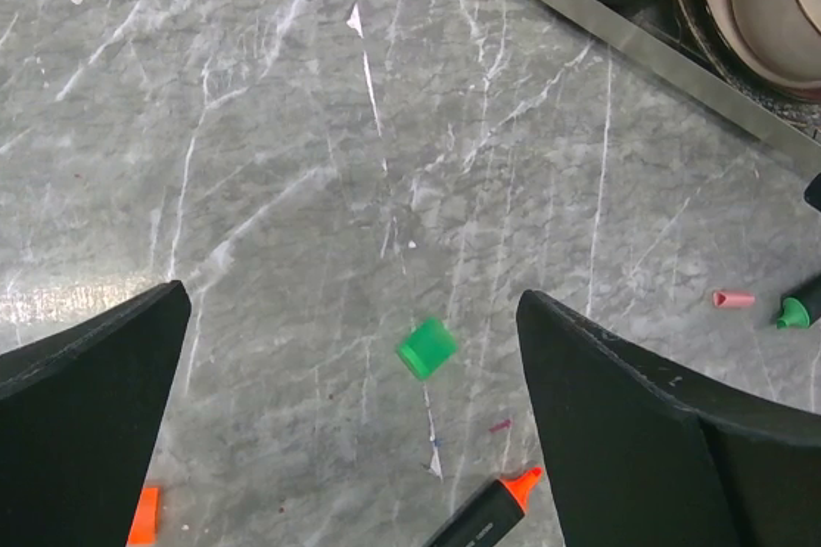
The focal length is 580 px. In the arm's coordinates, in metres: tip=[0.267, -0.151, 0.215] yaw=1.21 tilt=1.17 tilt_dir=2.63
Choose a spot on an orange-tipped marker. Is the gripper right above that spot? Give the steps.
Orange-tipped marker: at (148, 527)
Where the gripper would land: (252, 347)
Error right in the picture ≈ -0.048 m
Error up in the picture ≈ -0.093 m
Picture right, in the arm's axes = (cos(yaw), sin(yaw)) = (cos(1.21), sin(1.21)) = (0.353, 0.936)
Picture up, in the arm's axes = (-sin(yaw), cos(yaw)) = (-0.936, 0.353)
Move = error right × picture right + error up × picture up = -0.048 × (0.353, 0.936) + (-0.093) × (-0.936, 0.353) = (0.070, -0.078) m
Goal = tip + move = (0.267, -0.151) + (0.070, -0.078) = (0.337, -0.229) m
Distance to move = √(0.070² + (-0.078)²) = 0.105 m
Lined up (within 0.02 m)? 0.105 ≥ 0.02, so no
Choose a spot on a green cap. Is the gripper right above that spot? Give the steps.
Green cap: at (429, 345)
Where the gripper would land: (252, 347)
Error right in the picture ≈ 0.105 m
Error up in the picture ≈ 0.003 m
Picture right, in the arm's axes = (cos(yaw), sin(yaw)) = (cos(1.21), sin(1.21)) = (0.353, 0.936)
Picture up, in the arm's axes = (-sin(yaw), cos(yaw)) = (-0.936, 0.353)
Move = error right × picture right + error up × picture up = 0.105 × (0.353, 0.936) + 0.003 × (-0.936, 0.353) = (0.034, 0.099) m
Goal = tip + move = (0.267, -0.151) + (0.034, 0.099) = (0.301, -0.052) m
Distance to move = √(0.034² + 0.099²) = 0.105 m
Lined up (within 0.02 m)? 0.105 ≥ 0.02, so no
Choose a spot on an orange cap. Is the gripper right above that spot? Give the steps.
Orange cap: at (518, 487)
Where the gripper would land: (252, 347)
Error right in the picture ≈ 0.165 m
Error up in the picture ≈ -0.081 m
Picture right, in the arm's axes = (cos(yaw), sin(yaw)) = (cos(1.21), sin(1.21)) = (0.353, 0.936)
Picture up, in the arm's axes = (-sin(yaw), cos(yaw)) = (-0.936, 0.353)
Move = error right × picture right + error up × picture up = 0.165 × (0.353, 0.936) + (-0.081) × (-0.936, 0.353) = (0.134, 0.126) m
Goal = tip + move = (0.267, -0.151) + (0.134, 0.126) = (0.401, -0.025) m
Distance to move = √(0.134² + 0.126²) = 0.184 m
Lined up (within 0.02 m)? 0.184 ≥ 0.02, so no
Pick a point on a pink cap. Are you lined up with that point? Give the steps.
Pink cap: at (727, 301)
Where the gripper would land: (252, 347)
Error right in the picture ≈ 0.358 m
Error up in the picture ≈ 0.044 m
Picture right, in the arm's axes = (cos(yaw), sin(yaw)) = (cos(1.21), sin(1.21)) = (0.353, 0.936)
Picture up, in the arm's axes = (-sin(yaw), cos(yaw)) = (-0.936, 0.353)
Move = error right × picture right + error up × picture up = 0.358 × (0.353, 0.936) + 0.044 × (-0.936, 0.353) = (0.085, 0.351) m
Goal = tip + move = (0.267, -0.151) + (0.085, 0.351) = (0.352, 0.200) m
Distance to move = √(0.085² + 0.351²) = 0.361 m
Lined up (within 0.02 m)? 0.361 ≥ 0.02, so no
